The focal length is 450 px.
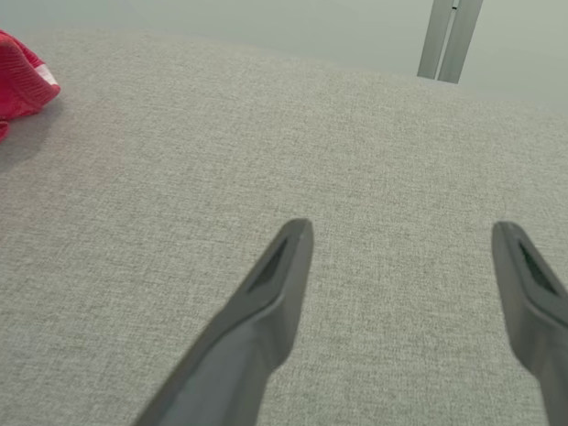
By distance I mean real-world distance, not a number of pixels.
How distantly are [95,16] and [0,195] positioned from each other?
0.640 meters

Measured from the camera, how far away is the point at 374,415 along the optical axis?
169mm

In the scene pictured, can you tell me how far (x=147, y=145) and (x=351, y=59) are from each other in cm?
54.9

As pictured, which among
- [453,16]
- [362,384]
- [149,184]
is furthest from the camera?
[453,16]

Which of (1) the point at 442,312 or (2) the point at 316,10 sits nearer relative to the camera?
(1) the point at 442,312

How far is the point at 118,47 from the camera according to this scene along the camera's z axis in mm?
420

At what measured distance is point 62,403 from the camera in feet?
0.586

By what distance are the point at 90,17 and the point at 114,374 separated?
0.760 meters

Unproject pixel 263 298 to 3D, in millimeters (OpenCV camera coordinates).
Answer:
(-3, 15, 82)

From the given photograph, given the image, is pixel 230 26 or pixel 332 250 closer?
pixel 332 250

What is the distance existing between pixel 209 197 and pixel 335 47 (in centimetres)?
57.5

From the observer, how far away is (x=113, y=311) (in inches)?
8.07

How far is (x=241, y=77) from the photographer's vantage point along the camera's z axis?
0.380 meters

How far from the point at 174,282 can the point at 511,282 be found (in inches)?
6.40

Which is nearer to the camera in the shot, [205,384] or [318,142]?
[205,384]

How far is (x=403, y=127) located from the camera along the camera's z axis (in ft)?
1.064

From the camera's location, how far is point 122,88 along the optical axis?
35.2 centimetres

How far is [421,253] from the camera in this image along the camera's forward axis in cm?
22.6

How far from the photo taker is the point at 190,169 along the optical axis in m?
0.276

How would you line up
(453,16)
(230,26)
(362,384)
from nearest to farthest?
(362,384) < (453,16) < (230,26)

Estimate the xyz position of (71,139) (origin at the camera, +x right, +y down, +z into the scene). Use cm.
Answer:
(-12.4, -4.4, 29.7)

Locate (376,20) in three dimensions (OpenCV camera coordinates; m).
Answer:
(0.147, -0.314, 0.707)

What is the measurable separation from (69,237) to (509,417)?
21.3 centimetres
